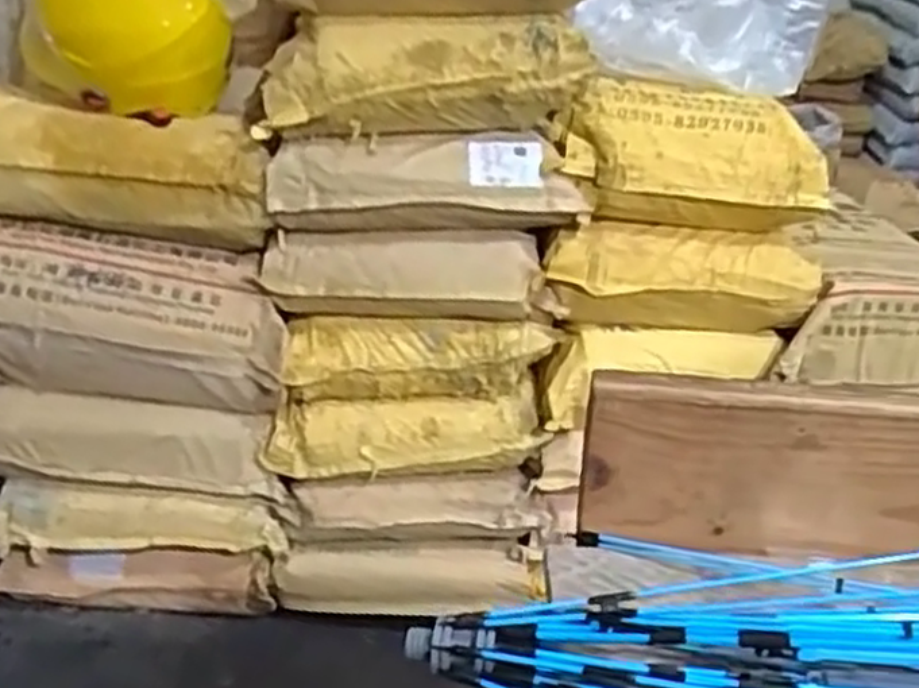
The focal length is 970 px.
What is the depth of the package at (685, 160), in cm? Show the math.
Edges: (572, 130), (825, 158)
True size: about 38.7 cm
Size in the image = sqrt((825 - 572)^2 + (158 - 130)^2) = 255 px
Depth = focal length * true size / size in the image = 970 * 38.7 / 255 = 147.2 cm
